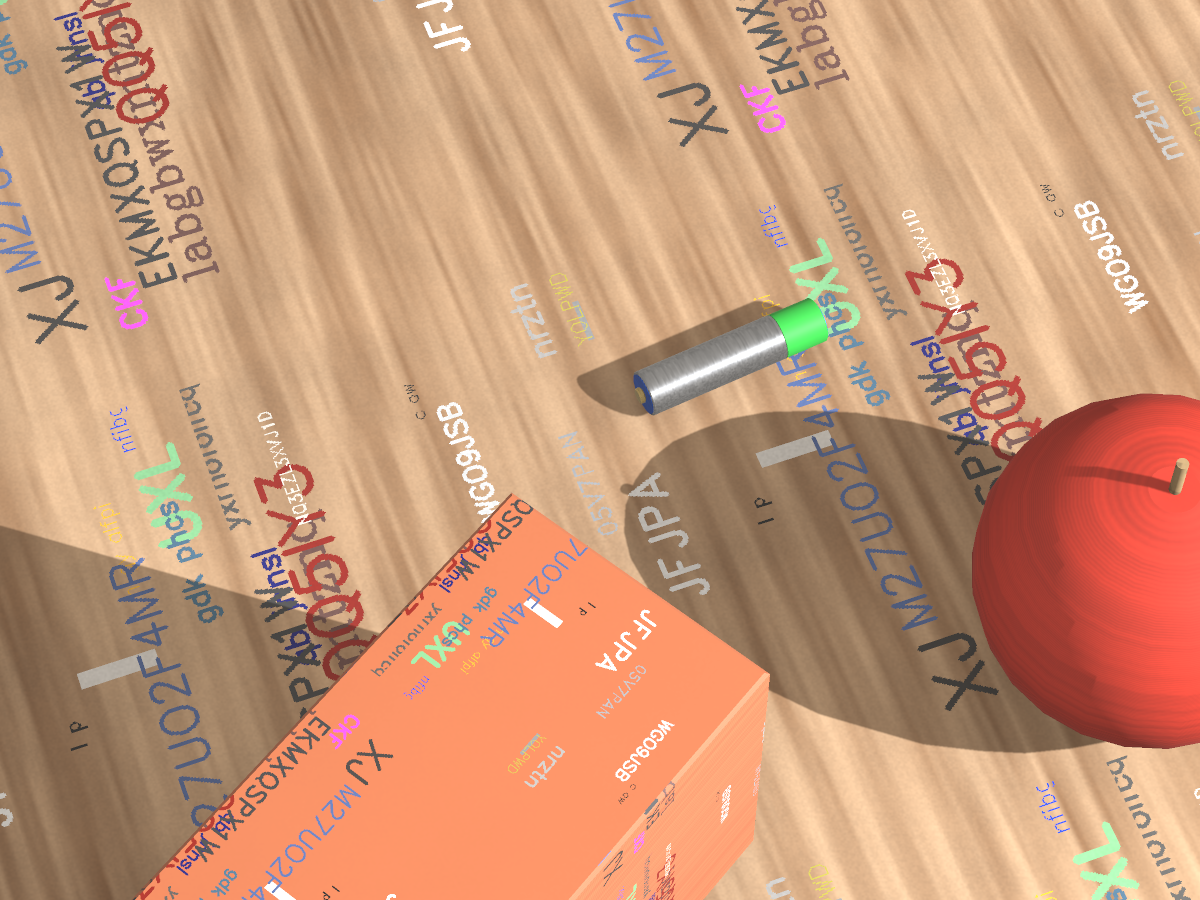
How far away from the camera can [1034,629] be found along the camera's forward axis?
673 millimetres

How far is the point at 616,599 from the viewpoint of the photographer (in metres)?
0.64

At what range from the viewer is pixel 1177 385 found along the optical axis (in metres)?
0.76

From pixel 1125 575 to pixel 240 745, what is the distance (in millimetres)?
189

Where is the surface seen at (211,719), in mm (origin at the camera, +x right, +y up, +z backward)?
(-82, -57, -715)

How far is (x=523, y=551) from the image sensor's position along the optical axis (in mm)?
646

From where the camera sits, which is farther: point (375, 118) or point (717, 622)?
point (375, 118)

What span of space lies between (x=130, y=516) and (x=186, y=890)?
14.7 cm

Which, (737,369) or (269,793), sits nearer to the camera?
(269,793)

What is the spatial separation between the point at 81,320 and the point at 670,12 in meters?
0.16

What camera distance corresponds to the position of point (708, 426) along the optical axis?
75.1 cm

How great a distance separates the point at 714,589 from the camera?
2.398 feet

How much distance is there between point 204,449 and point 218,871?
0.16m

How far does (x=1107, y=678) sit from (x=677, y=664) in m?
0.09

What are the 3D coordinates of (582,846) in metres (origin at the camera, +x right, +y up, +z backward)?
(-0.003, -0.072, -0.616)

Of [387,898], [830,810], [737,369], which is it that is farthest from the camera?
[737,369]

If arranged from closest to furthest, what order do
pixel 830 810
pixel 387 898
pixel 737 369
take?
pixel 387 898 → pixel 830 810 → pixel 737 369

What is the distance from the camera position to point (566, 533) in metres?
0.65

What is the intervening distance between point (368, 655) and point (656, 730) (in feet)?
0.18

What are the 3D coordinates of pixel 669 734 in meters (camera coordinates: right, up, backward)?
(0.013, -0.053, -0.627)

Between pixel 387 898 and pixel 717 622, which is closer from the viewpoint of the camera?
pixel 387 898

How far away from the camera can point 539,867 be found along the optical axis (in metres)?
0.61

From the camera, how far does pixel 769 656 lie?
0.72 metres
